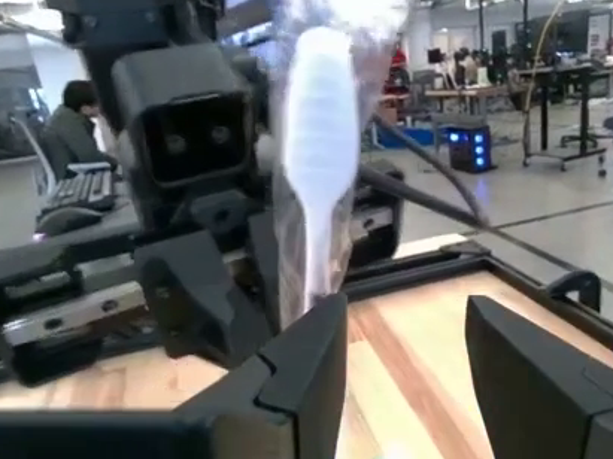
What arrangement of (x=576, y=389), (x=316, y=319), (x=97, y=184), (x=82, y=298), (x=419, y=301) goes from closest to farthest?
(x=576, y=389)
(x=316, y=319)
(x=82, y=298)
(x=419, y=301)
(x=97, y=184)

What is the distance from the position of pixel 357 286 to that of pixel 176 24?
0.504 m

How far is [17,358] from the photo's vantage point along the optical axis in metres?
0.197

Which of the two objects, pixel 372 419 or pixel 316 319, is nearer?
pixel 316 319

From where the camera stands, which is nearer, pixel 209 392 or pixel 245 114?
pixel 209 392

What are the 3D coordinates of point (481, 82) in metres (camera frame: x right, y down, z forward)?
(1.876, -1.577, 5.014)

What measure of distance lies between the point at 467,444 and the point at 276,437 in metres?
0.397

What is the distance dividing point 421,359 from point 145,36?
41.9 cm

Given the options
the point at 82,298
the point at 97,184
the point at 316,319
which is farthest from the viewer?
the point at 97,184

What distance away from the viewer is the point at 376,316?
62.7 cm

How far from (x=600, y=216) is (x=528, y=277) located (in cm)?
312.2

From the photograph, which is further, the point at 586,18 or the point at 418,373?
the point at 586,18

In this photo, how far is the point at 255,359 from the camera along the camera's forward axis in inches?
2.93

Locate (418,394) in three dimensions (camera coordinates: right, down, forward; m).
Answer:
(0.110, 0.162, 0.464)

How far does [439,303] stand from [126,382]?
0.393 meters

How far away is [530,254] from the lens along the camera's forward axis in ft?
9.202

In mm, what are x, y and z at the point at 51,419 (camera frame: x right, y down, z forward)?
(-19, 14, 38)

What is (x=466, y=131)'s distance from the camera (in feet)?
15.998

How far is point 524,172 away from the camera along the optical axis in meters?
4.582

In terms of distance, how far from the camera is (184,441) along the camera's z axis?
0.037 m

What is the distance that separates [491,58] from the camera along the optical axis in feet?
16.314

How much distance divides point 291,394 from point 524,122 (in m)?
5.651

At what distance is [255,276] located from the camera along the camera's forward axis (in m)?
0.217
